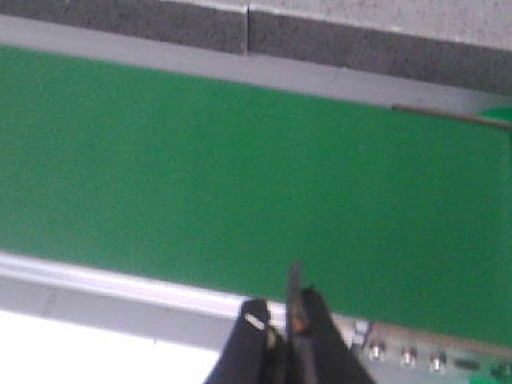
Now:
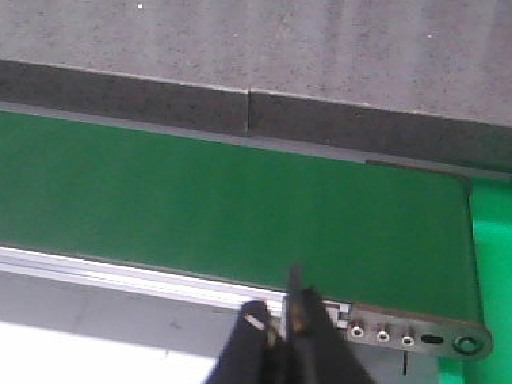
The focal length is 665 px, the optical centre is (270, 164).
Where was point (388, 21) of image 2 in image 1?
out of view
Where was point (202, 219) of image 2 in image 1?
[192, 198]
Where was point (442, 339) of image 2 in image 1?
[478, 365]
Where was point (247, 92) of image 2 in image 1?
[245, 11]
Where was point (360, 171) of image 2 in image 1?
[386, 122]
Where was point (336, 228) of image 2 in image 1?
[355, 210]
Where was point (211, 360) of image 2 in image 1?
[208, 353]
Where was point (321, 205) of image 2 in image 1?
[337, 175]
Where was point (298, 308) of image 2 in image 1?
on the gripper
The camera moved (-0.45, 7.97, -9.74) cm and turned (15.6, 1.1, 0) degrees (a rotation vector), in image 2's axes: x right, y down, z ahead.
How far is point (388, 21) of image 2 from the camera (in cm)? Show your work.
Match in image 1: out of view, so can't triangulate
Depth by eye ≈ 69.9 cm
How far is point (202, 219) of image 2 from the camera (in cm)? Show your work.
Match in image 1: (192, 198)
Lens distortion: small
Corrected for the turn = (192, 198) rotated by (-15.6, -1.1, 0) degrees = (174, 387)
Shift in y = 387 - 219 = 168 px
Pixels from centre = 387 - 164 = 223 px
Depth = (focal length × move down - pixels from centre × move ahead) / shift = (665 × 7.97 - 223 × (-9.74)) / 168 = (5300.05 - (-2172.02)) / 168 = 7472.07 / 168 = 44.5 cm
